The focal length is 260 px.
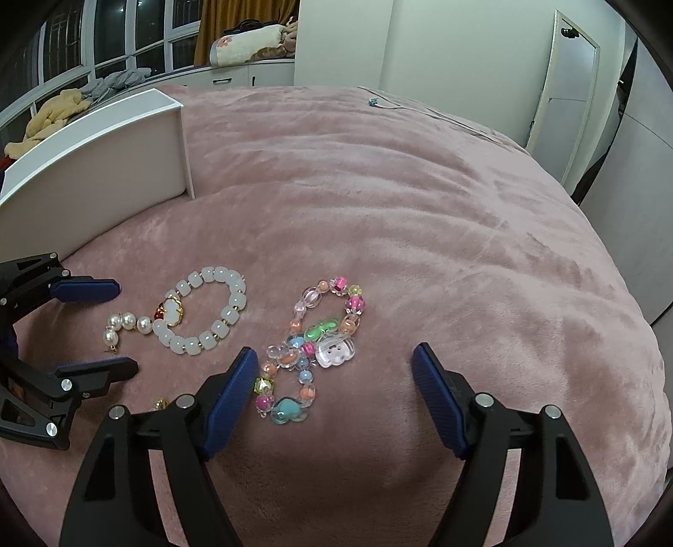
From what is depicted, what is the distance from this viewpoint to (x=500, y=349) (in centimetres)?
12.4

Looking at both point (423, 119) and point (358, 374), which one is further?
point (423, 119)

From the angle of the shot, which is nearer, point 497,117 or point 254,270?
point 254,270

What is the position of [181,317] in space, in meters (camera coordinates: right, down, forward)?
(-0.097, 0.024, 0.140)

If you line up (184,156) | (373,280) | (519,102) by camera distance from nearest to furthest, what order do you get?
1. (373,280)
2. (184,156)
3. (519,102)

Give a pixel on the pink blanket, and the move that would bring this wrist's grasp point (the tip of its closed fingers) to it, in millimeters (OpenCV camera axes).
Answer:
(421, 210), offset (71, -97, 79)

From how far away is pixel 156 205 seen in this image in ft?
0.663

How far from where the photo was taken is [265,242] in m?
0.175

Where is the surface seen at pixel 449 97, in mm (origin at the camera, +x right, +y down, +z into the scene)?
(523, -850, 899)

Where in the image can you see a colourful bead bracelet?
(313, 341)

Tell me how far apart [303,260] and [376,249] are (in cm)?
5.0

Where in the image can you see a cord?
[372, 100]

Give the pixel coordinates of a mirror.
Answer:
(564, 83)

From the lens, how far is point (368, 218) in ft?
0.640

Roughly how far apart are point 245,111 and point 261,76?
118.7 cm

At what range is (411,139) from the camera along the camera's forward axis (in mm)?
308

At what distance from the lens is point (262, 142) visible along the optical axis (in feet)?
0.935

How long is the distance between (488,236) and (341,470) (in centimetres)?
20.5

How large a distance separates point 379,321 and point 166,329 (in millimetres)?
128

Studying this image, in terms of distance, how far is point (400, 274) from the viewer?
6.33 inches

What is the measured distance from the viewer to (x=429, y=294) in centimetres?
15.1
